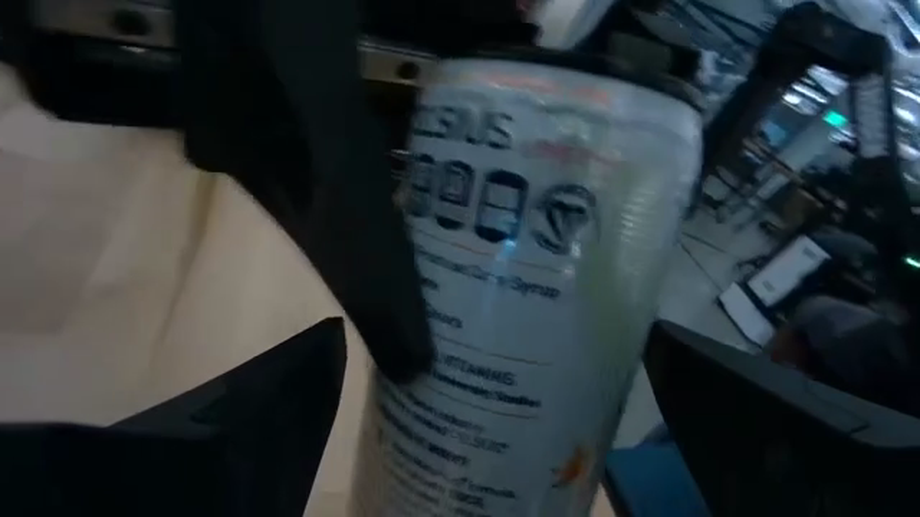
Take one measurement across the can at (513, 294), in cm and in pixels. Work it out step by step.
Real span ~ 4.7 cm
Edge pixels: (423, 280), (652, 318)
Span in the image = sqrt((652 - 423)**2 + (318 - 280)**2) = 232 px
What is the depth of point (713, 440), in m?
0.083
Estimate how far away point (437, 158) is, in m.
0.083
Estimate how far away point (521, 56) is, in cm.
7.7
